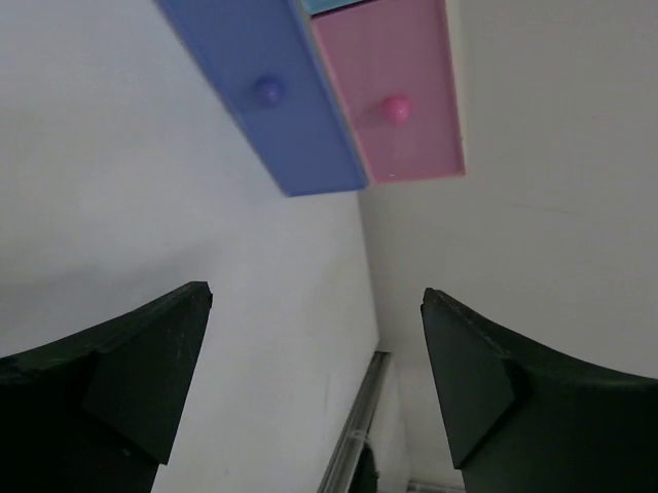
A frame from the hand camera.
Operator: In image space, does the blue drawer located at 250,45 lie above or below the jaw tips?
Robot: above
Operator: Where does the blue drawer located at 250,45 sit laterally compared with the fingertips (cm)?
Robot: left: 4 cm
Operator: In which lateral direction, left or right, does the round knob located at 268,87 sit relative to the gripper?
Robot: left
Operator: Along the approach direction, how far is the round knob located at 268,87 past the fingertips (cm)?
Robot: 17 cm
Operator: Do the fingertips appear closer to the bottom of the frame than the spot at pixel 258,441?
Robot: no
